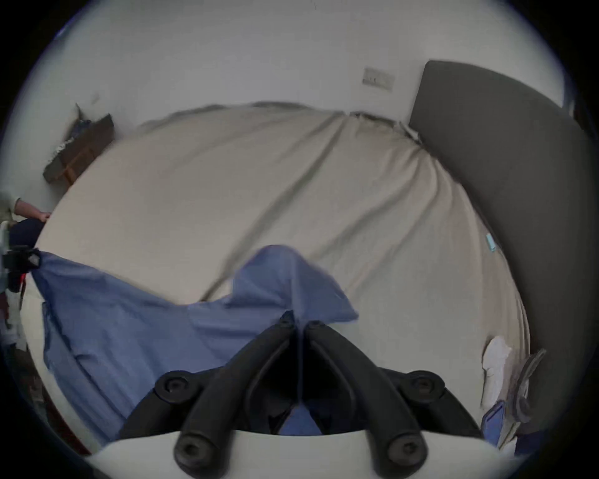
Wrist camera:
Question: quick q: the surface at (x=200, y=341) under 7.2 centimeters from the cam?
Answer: No

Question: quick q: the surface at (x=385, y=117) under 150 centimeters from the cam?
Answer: Yes

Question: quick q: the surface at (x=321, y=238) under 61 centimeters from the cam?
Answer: Yes

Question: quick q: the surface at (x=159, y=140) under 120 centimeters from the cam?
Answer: Yes

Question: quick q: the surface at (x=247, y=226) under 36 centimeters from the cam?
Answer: Yes

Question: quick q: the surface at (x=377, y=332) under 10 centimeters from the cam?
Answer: No

